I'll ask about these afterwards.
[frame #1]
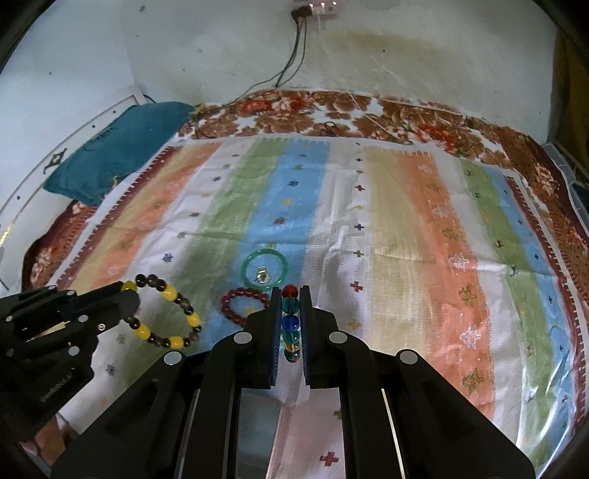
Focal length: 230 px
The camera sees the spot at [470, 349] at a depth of 21.9 centimeters.
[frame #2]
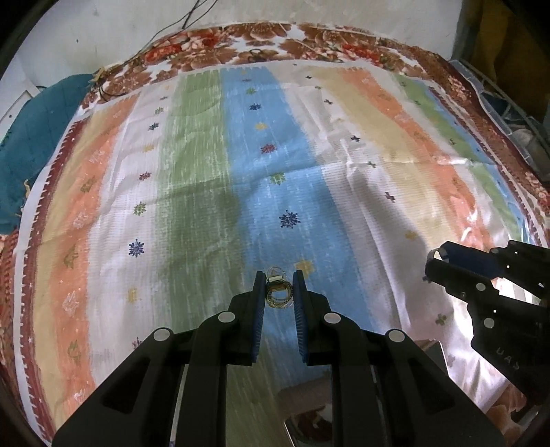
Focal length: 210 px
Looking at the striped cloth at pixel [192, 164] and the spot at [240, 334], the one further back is the striped cloth at pixel [192, 164].
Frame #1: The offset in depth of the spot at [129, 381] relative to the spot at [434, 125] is -39.1 centimeters.
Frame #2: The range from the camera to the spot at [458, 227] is 24.6 centimeters.
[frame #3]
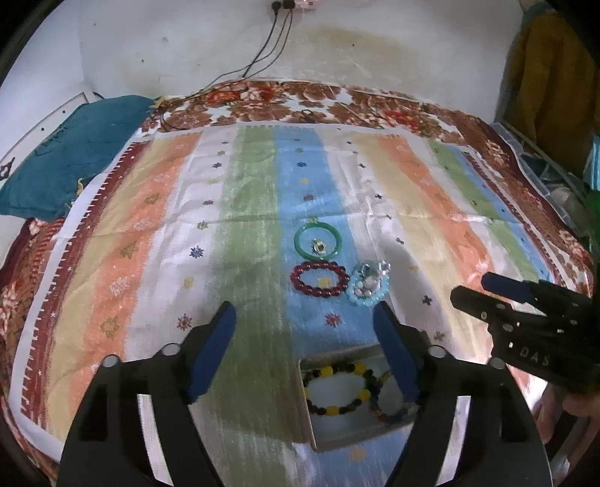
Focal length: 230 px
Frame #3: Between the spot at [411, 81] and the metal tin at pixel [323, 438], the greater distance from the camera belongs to the spot at [411, 81].
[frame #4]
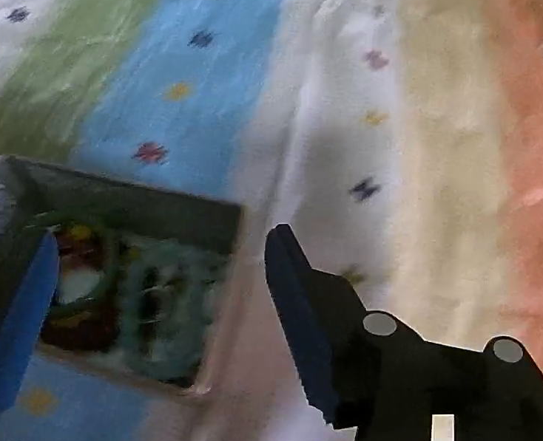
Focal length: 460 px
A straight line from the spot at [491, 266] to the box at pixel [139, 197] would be 21.9 centimeters long.
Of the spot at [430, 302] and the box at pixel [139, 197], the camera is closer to the box at pixel [139, 197].
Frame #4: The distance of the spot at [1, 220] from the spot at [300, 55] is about 24.3 centimeters.
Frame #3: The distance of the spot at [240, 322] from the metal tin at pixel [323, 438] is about 17.0 centimeters.
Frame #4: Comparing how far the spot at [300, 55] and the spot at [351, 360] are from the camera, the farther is the spot at [300, 55].
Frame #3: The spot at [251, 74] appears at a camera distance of 70.8 centimeters.
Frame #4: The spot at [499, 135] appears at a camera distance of 30.9 centimeters.
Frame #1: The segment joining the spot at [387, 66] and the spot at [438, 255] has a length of 73.5 centimeters.
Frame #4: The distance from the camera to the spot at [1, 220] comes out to 22.5 centimeters.
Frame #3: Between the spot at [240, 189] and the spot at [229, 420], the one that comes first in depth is the spot at [229, 420].
